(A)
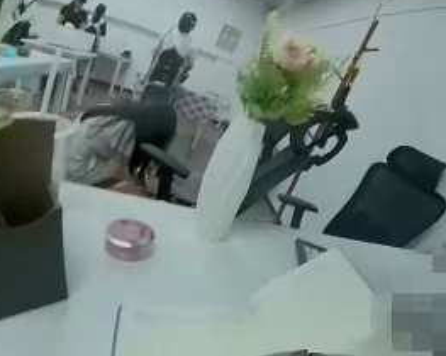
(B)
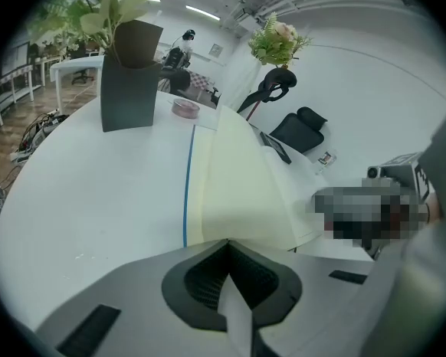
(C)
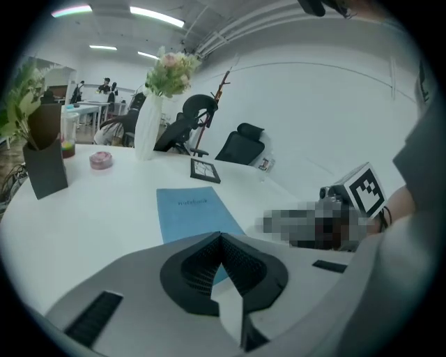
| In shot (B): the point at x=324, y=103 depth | 0.8 m |
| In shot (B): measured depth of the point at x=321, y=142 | 0.8 m |
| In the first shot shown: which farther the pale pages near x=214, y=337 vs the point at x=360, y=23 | the point at x=360, y=23 |
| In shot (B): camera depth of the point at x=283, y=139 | 1.1 m |
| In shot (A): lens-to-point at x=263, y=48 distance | 0.3 m |
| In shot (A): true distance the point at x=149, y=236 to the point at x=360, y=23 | 2.6 m |
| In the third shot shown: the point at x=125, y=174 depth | 0.2 m |
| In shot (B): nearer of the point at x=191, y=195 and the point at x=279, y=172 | the point at x=191, y=195 |
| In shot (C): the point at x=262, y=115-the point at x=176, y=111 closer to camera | the point at x=262, y=115 |
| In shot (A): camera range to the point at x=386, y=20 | 1.7 m |
